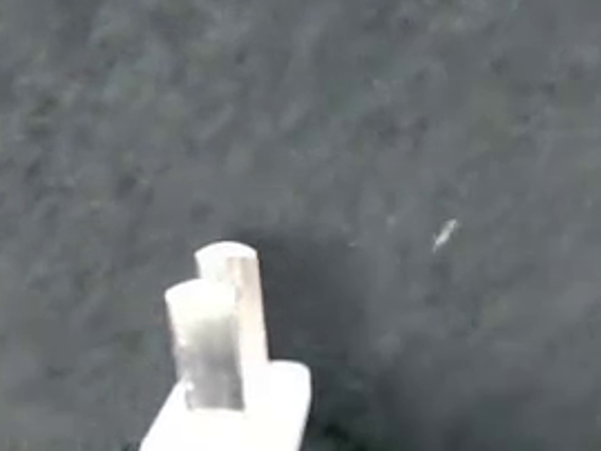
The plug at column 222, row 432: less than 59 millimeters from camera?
no
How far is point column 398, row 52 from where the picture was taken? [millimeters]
105 millimeters
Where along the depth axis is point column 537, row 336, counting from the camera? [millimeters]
116 millimeters
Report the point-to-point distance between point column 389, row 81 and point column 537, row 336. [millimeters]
34 millimeters
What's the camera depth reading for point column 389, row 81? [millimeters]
107 millimeters
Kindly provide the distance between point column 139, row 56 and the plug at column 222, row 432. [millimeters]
40 millimeters
